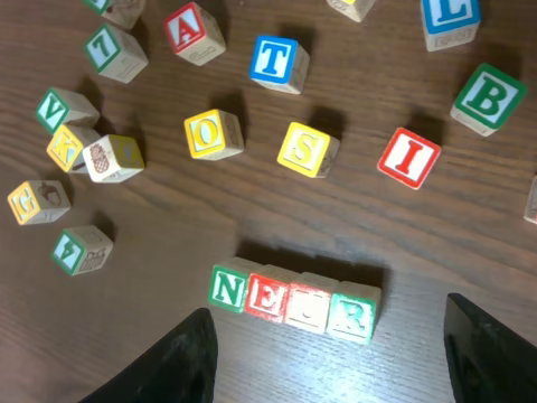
Determine whether the gripper is lined up with the block at (410, 156) to a tolerance of 3 cm. Write 1 for yes and 0 for no.
=> 0
How far to the left or right of where the gripper is pointing is the yellow cube at (308, 151), in cm?
=> Left 0.8 cm.
Compute the depth of the yellow cube at (308, 151) in camera coordinates. Use cm.
=> ~24.3 cm.
how far away is the block at (410, 156) from the camera in this shot
Use cm.
=> ~22.4 cm.
